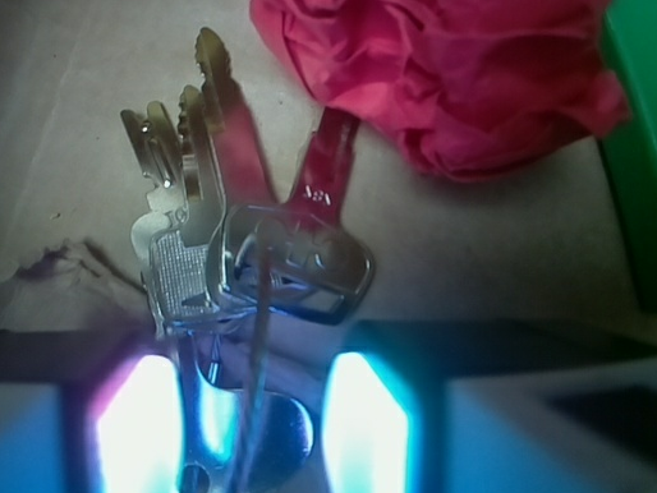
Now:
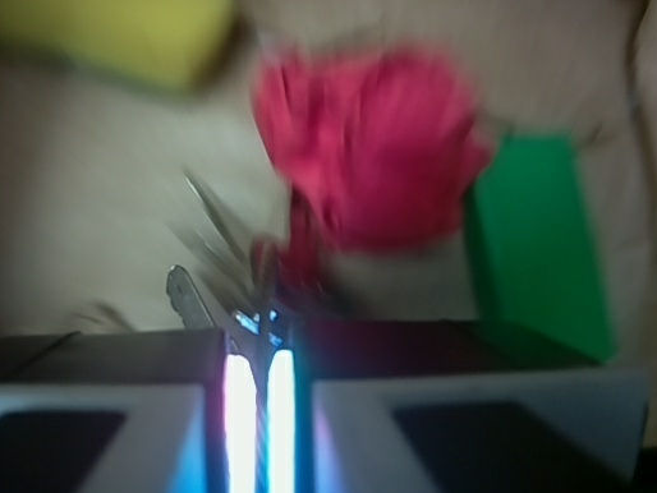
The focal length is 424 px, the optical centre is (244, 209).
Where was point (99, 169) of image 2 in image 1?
[84, 67]
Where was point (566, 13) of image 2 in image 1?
out of view
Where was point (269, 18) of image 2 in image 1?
out of view
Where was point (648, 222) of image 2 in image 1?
out of view
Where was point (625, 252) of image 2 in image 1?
out of view
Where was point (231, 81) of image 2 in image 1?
out of view
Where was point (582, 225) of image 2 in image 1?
out of view
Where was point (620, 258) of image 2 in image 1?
out of view
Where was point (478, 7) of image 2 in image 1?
out of view
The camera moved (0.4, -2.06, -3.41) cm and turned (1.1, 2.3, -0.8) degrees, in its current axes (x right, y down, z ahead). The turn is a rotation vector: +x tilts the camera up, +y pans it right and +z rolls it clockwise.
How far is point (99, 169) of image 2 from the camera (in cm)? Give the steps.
In image 1: (84, 67)
Lens distortion: small
With the camera's turn undone = (84, 67) rotated by (-1.1, -2.3, 0.8) degrees = (67, 71)
Parallax in y = 71 − 169 = -98 px
Pixels from centre = 71 − 209 = -138 px
Depth = (focal length × move down − pixels from centre × move ahead) ÷ parallax = (424 × (-2.06) − (-138) × (-3.41)) ÷ (-98) = (-873.44 − 470.58) ÷ (-98) = -1344.02 ÷ (-98) = 13.7 cm
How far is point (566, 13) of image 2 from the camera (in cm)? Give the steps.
In image 1: out of view, so can't triangulate
Depth ≈ 12.3 cm
